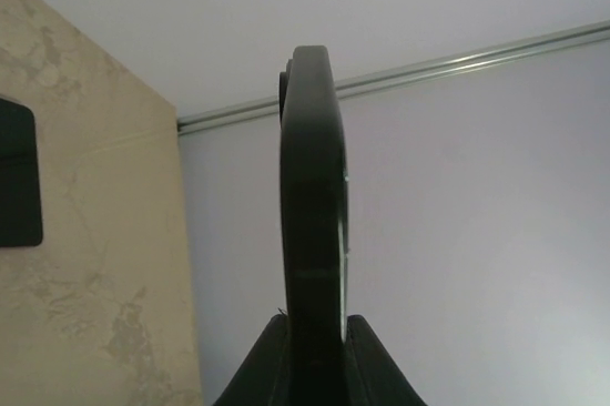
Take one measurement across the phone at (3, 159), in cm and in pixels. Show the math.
True size ≈ 14.6 cm
Endpoints: (0, 96), (9, 247)
Apparent size = √((9 - 0)² + (247 - 96)²) = 151 px
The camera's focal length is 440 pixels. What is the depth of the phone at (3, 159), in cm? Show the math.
Depth = focal length × true size / apparent size = 440 × 14.6 / 151 = 42.5 cm
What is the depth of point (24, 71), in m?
0.47
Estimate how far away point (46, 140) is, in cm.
48.1
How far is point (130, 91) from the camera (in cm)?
68.4
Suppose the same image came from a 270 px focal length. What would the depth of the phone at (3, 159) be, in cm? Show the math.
Depth = focal length × true size / apparent size = 270 × 14.6 / 151 = 26.1 cm
